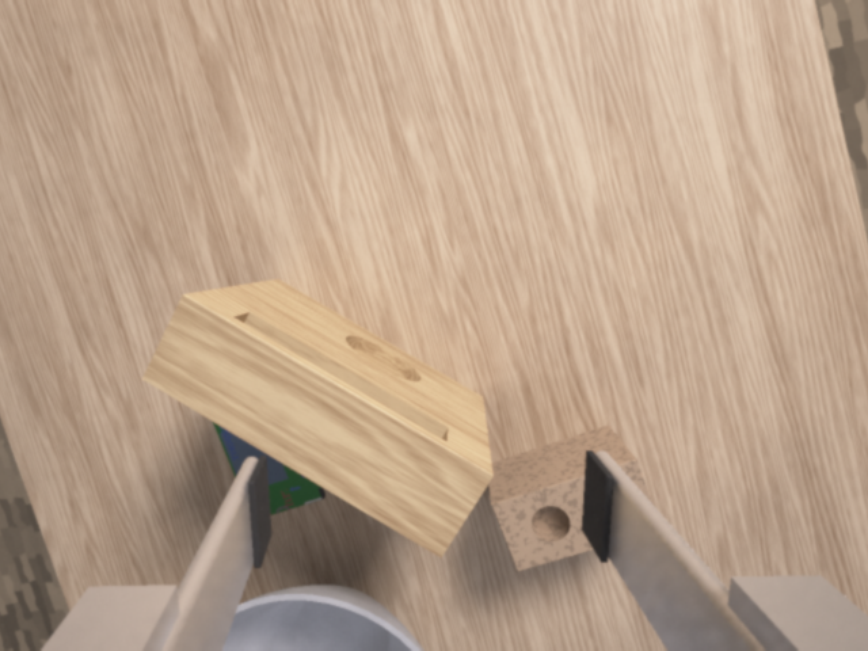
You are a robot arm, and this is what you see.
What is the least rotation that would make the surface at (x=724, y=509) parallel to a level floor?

0°

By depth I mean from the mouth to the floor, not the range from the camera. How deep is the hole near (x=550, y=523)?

0.4 inches

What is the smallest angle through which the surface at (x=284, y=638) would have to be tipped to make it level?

57°

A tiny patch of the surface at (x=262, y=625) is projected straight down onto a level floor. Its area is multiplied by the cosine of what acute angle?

59°

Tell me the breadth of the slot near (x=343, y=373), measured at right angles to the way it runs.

0.8 inches

